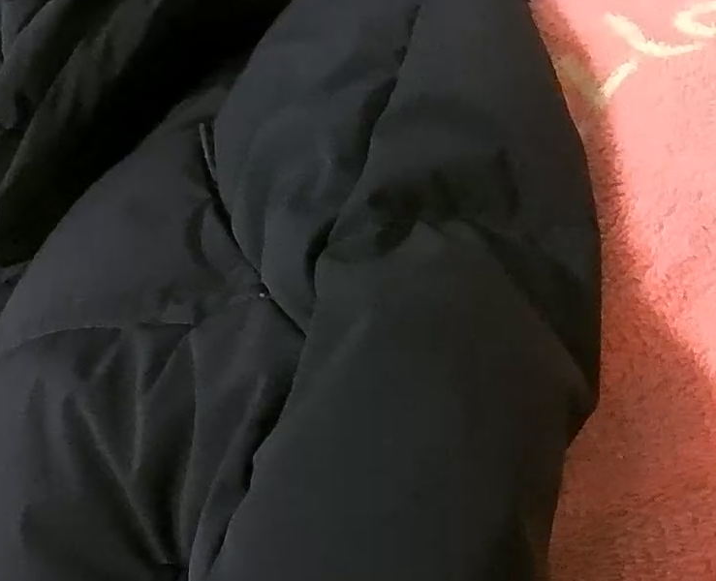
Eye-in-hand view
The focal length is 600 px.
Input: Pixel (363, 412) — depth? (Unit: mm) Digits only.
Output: 85
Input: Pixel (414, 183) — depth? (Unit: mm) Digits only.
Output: 110
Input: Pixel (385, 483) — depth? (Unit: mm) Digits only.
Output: 78
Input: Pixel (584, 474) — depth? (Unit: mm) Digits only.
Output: 91
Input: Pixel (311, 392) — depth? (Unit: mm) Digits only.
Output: 93
